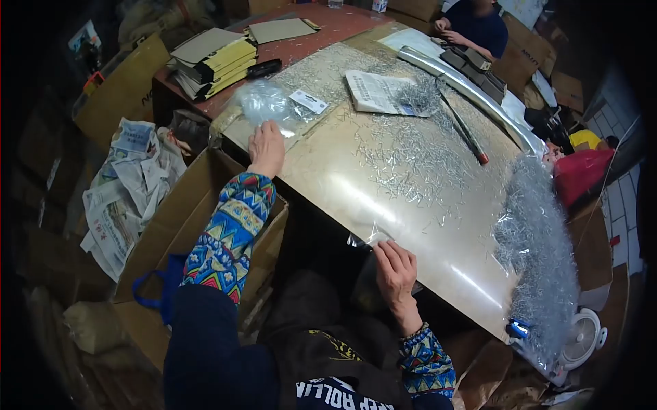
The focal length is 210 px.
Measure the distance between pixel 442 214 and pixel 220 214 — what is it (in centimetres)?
46.1

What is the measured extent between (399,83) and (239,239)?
64.9cm

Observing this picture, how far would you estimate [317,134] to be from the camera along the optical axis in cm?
49.0

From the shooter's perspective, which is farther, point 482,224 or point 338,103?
point 338,103

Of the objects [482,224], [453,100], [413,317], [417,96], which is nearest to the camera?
[413,317]

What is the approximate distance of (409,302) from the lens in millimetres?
377

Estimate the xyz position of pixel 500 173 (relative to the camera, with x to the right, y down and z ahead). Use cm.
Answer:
(54.7, -12.1, 50.9)

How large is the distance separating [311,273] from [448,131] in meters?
0.592

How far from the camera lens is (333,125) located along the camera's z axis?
501 millimetres

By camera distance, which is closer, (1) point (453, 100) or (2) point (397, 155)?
(2) point (397, 155)

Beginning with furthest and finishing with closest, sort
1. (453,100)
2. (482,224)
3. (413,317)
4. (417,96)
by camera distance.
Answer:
(453,100) → (417,96) → (482,224) → (413,317)

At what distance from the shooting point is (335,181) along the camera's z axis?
453 millimetres

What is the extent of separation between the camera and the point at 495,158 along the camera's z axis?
52.7cm

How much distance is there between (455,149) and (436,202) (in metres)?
0.200

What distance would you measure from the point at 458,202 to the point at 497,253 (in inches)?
7.28

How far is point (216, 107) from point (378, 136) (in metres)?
0.479

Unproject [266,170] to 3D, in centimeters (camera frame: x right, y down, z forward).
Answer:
(-12.3, -7.6, 38.2)

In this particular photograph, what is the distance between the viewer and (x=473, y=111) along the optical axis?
0.589 meters

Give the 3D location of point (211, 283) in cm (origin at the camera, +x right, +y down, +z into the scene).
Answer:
(-15.4, 9.4, 23.0)

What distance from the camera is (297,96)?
1.655ft

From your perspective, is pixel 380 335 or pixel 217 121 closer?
pixel 217 121

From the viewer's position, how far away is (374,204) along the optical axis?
44.1 cm

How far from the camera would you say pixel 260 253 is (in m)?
0.496
